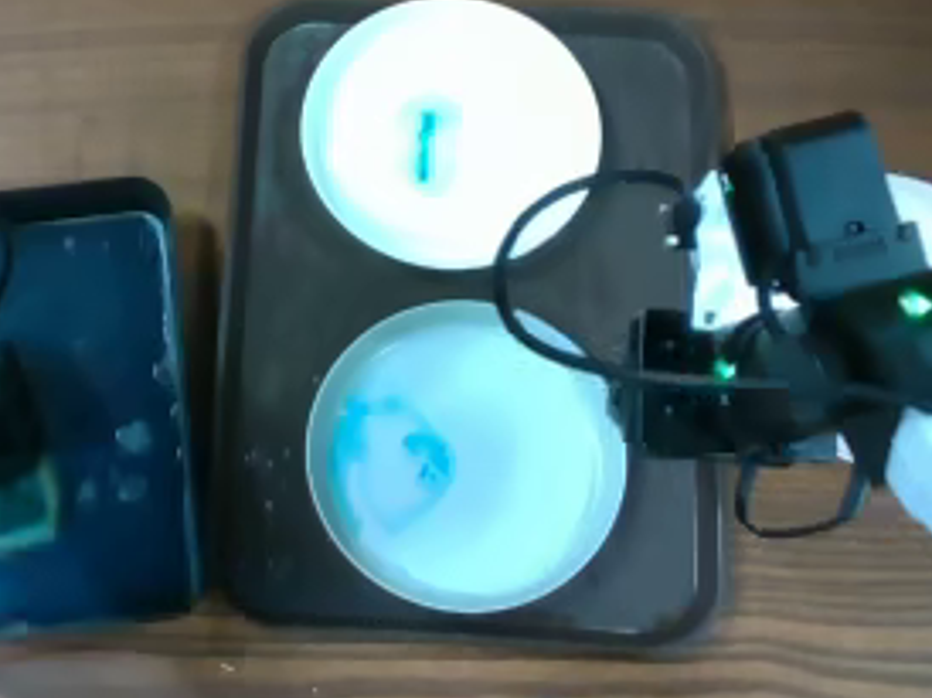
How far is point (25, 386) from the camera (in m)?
0.81
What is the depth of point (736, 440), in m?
0.71
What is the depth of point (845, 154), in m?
0.61
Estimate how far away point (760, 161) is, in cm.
63.1
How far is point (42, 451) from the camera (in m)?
0.80
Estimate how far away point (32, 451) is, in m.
0.80
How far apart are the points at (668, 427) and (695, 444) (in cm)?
1.5
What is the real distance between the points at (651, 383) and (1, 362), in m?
0.33
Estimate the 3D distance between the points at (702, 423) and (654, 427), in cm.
2.4
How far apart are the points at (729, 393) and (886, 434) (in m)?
0.14
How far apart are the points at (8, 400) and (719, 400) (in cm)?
35.7
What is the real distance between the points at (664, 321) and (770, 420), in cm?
7.5
